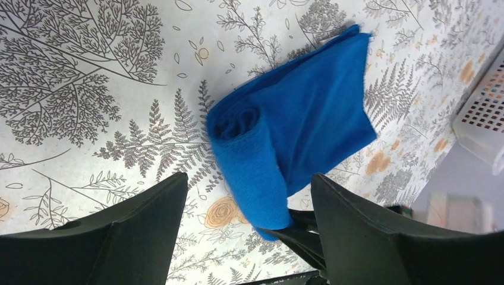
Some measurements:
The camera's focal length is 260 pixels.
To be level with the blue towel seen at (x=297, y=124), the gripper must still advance 94 millimetres.
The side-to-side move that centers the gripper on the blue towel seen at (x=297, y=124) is 46 millimetres to the right.
